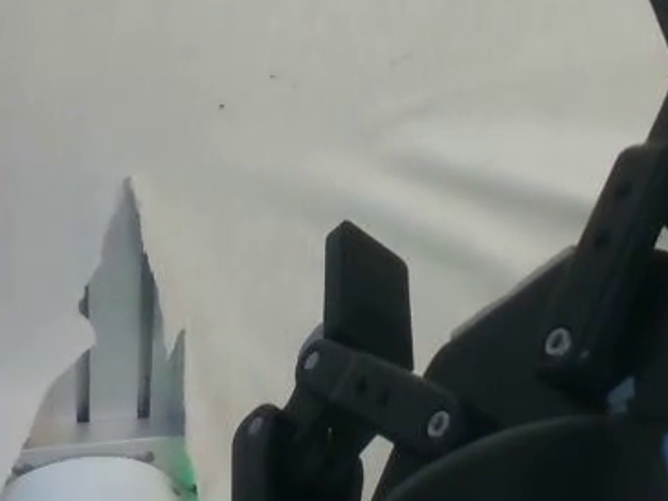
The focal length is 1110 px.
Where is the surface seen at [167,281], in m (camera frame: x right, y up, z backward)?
(-0.102, -0.019, -0.684)

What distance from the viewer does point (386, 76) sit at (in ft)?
2.078

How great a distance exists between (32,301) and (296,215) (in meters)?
0.168

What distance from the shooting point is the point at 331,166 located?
2.177ft

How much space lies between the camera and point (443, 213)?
703mm

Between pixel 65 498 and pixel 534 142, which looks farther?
pixel 65 498

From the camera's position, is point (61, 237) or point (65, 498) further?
point (65, 498)

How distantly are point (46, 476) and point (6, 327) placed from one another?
0.393 feet

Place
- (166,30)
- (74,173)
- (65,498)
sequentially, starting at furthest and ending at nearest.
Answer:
(65,498) → (74,173) → (166,30)

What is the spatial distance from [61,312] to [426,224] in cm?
23.3

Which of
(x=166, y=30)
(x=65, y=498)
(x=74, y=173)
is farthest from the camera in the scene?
(x=65, y=498)

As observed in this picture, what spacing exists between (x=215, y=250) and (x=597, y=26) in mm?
261

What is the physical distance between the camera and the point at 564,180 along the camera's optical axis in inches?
27.67

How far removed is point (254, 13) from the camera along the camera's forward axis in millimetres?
593

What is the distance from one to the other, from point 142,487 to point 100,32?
0.325 m

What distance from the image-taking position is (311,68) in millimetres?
620

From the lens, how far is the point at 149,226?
0.662 m

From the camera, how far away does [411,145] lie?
666 mm

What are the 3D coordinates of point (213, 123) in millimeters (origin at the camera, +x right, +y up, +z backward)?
(-67, 71, -630)

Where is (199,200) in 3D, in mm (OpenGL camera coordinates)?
(-80, 29, -661)

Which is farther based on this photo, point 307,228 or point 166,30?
point 307,228

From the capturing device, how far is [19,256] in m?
0.659

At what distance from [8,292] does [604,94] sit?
377mm
